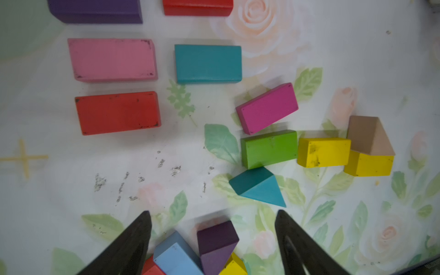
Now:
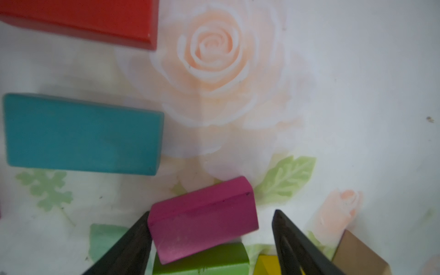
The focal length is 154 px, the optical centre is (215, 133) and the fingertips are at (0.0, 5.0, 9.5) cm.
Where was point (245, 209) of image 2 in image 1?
[290, 96]
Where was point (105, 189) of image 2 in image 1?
[210, 102]
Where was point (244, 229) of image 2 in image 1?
[291, 110]
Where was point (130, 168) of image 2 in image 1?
[230, 77]
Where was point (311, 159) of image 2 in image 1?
[320, 69]
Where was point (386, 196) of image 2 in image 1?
[372, 89]
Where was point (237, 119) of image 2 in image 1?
[274, 49]
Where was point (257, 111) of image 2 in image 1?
[284, 42]
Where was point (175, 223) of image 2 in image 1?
[254, 108]
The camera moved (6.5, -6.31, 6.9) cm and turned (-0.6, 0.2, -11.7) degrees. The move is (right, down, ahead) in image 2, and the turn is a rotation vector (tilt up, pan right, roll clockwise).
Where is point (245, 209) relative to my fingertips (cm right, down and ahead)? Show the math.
In image 1: (290, 96)
Lens distortion: small, but non-square pixels can throw off triangulation
Estimated depth: about 9.2 cm
Right of the camera: about 1.8 cm
Down from the camera: about 4.3 cm
Offset = (right, down, depth) - fingertips = (1.8, 4.3, 9.2) - (0.0, 5.0, 9.5) = (1.8, -0.7, -0.3) cm
Is that point where the fingertips would close? yes
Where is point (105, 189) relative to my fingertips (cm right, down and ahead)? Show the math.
In image 1: (210, 102)
Lens distortion: small
Corrected for the turn = (210, 102) rotated by (0.6, -0.2, 11.7) degrees = (216, 100)
Shift in x = 216 - 105 = 111 px
Pixels from centre = 216 - 215 = 1 px
Depth = (focal length * move right - pixels from centre * move ahead) / shift = (154 * 6.5 - 1 * 6.9) / 111 = (1001 - 6.9) / 111 = 994.1 / 111 = 9.0 cm
Right of the camera: about -6.3 cm
Down from the camera: about 3.1 cm
Offset = (right, down, depth) - fingertips = (-6.3, 3.1, 9.0) - (0.0, 5.0, 9.5) = (-6.3, -1.9, -0.5) cm
Is that point where the fingertips would close? no
